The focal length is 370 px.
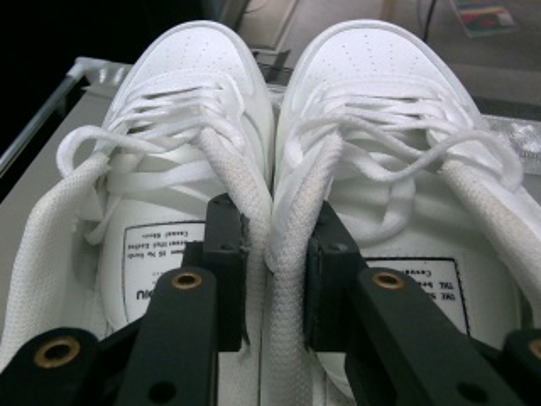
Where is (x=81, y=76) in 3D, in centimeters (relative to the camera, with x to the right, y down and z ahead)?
(-18.3, -12.2, 33.9)

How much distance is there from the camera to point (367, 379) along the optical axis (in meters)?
0.069

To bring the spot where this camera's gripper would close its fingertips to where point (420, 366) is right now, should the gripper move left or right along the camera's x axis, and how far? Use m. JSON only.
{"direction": "right", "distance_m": 0.022}

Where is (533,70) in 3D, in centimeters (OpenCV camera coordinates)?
(94.7, -48.2, 142.0)

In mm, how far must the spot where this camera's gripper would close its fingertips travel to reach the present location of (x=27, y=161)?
294

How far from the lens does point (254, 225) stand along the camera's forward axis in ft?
0.310

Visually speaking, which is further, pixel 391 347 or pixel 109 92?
pixel 109 92

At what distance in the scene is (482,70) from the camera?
4.728 ft

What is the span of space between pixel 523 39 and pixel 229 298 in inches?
72.96

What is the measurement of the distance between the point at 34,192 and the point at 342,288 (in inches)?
11.13

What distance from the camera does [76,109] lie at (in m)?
0.317

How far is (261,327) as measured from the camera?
0.092 metres

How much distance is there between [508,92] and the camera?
4.518ft

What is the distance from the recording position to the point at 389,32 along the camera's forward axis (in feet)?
0.646

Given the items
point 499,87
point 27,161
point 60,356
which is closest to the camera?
point 60,356

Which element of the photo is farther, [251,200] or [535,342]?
[251,200]

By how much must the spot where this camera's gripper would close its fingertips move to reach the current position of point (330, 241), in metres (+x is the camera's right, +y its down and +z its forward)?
(0.015, 0.002, -0.030)

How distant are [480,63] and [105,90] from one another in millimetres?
1536

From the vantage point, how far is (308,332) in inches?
3.25

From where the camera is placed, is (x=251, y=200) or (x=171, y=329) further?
(x=251, y=200)

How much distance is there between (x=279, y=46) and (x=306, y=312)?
1.730m

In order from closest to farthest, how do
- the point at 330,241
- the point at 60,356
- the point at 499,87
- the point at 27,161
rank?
the point at 60,356
the point at 330,241
the point at 27,161
the point at 499,87

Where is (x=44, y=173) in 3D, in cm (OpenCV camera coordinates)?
(-18.5, -2.4, 28.4)

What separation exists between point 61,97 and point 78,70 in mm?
33

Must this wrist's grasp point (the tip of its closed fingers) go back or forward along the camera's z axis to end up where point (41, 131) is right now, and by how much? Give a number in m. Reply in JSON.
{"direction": "forward", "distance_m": 0.217}

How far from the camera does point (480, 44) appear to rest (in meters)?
1.514

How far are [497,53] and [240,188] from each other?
1733 millimetres
